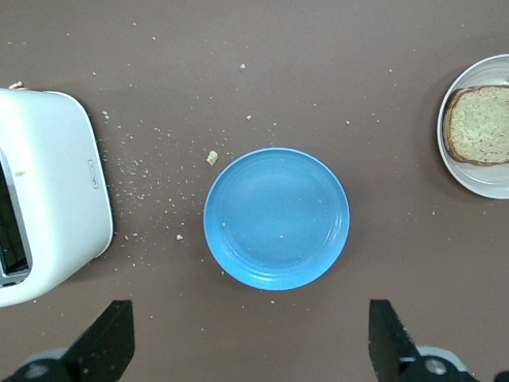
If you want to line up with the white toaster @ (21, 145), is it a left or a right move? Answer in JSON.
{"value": "left"}

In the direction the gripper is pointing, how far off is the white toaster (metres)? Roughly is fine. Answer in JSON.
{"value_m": 0.23}

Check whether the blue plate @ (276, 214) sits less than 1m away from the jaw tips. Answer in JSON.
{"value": true}

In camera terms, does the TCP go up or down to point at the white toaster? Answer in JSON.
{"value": "up"}

